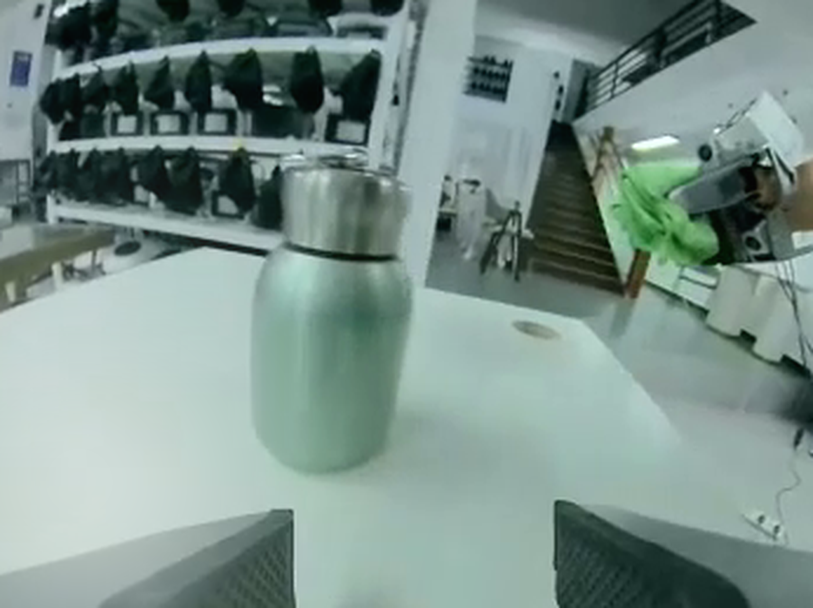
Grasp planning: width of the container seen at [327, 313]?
I'd say 2.7 inches.
